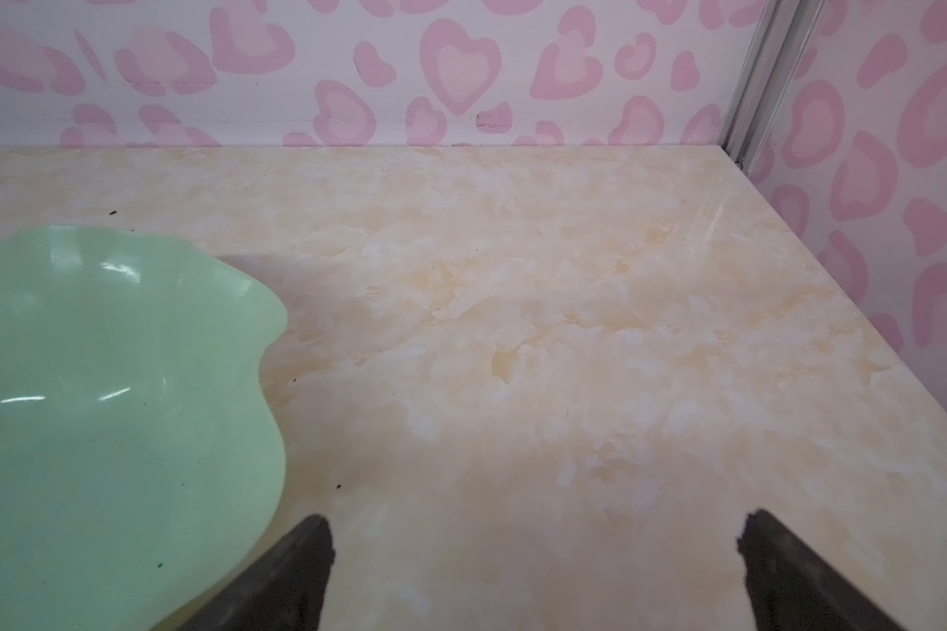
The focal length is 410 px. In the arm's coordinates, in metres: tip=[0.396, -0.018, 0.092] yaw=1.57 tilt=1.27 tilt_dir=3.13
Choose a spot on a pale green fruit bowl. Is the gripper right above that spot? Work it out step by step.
Pale green fruit bowl: at (117, 446)
Where the gripper would land: (521, 621)
Offset right in the image: about -0.178 m
Offset up in the image: about 0.057 m
Image right, in the arm's axes = (cos(yaw), sin(yaw)) = (cos(1.57), sin(1.57)) = (0.001, 1.000)
Image up, in the arm's axes = (-sin(yaw), cos(yaw)) = (-1.000, 0.001)
Move = offset right * image right + offset up * image up = -0.178 * (0.001, 1.000) + 0.057 * (-1.000, 0.001) = (-0.057, -0.178) m
Goal = tip + move = (0.396, -0.018) + (-0.057, -0.178) = (0.339, -0.196) m
Distance to move = sqrt((-0.057)^2 + (-0.178)^2) = 0.187 m
Lined up (within 0.02 m)? 0.187 >= 0.02, so no
